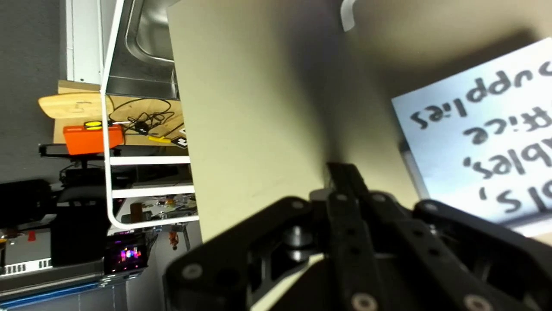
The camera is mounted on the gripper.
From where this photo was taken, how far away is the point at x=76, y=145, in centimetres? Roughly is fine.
109 centimetres
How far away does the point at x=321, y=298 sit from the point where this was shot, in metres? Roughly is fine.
0.08 metres
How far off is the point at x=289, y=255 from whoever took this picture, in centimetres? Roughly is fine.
12 centimetres
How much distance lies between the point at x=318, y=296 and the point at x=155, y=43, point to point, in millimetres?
899 millimetres
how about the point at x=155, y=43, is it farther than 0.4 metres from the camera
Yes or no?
yes
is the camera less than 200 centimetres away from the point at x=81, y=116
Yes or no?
yes
